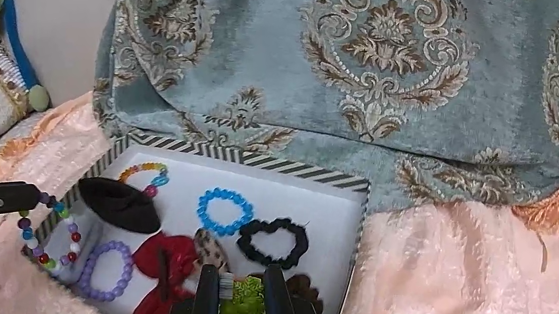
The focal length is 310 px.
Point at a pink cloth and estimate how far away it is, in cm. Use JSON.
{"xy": [452, 280], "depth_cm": 24.0}
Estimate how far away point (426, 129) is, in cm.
30.8
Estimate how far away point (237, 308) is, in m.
0.117
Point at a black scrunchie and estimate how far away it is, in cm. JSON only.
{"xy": [255, 226], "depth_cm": 31.0}
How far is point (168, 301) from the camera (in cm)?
25.2
